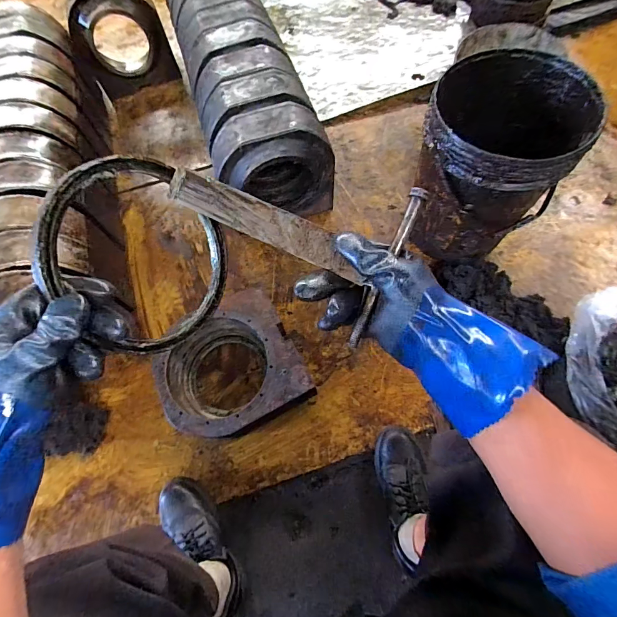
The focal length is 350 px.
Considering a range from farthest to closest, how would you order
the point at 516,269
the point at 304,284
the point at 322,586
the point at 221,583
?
the point at 516,269 → the point at 322,586 → the point at 221,583 → the point at 304,284

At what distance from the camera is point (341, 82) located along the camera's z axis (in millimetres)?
1252

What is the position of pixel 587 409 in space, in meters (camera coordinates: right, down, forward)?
(0.560, 0.204, 0.710)

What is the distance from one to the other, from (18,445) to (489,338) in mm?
385

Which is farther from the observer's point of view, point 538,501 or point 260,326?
point 260,326

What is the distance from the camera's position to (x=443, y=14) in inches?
50.69

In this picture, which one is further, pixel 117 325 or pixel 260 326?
pixel 260 326

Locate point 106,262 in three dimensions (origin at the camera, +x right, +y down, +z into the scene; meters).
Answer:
(-0.561, -0.126, 0.963)

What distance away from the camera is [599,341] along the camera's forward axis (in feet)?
2.230

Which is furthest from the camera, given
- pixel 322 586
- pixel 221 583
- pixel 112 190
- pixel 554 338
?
pixel 112 190

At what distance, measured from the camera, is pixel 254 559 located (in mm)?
712

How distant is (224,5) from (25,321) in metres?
1.042

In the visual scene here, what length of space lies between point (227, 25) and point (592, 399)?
1.199 metres

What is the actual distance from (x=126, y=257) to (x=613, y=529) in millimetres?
1132

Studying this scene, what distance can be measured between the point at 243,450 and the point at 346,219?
2.289 feet

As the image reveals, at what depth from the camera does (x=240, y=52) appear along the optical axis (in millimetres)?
861

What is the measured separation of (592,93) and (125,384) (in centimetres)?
117.8

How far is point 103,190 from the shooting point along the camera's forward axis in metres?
1.088

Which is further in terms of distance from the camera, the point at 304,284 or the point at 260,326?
the point at 260,326

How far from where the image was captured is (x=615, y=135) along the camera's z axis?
3.630 feet

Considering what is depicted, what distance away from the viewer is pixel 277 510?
2.466 ft

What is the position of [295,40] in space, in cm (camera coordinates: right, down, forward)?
(-4.9, -102.3, 135.3)

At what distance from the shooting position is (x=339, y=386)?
851mm
